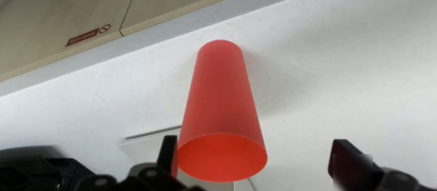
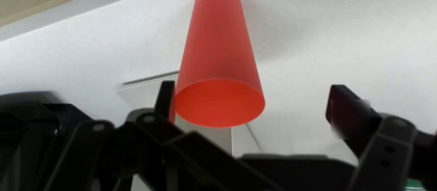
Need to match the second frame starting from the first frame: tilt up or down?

down

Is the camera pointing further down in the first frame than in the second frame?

no

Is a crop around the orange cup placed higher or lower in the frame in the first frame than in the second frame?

lower

